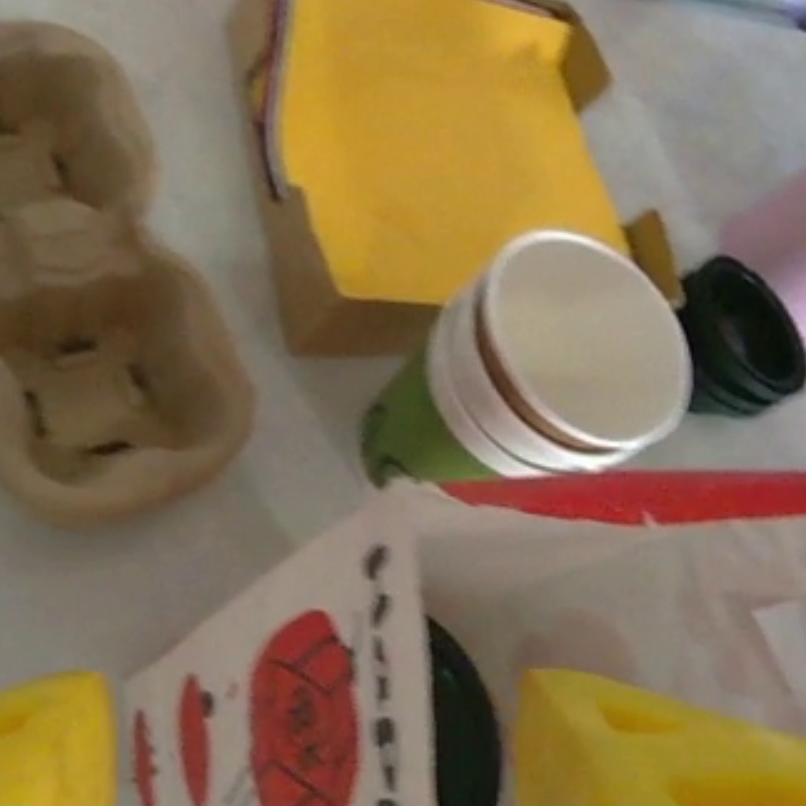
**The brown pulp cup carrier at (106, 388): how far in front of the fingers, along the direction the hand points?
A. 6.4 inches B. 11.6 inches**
B.

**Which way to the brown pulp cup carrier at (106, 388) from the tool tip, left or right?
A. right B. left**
B.

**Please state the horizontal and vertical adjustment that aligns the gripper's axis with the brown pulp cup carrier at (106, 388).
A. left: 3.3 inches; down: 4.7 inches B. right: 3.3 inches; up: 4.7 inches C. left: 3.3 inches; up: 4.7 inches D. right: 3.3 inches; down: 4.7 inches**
A.

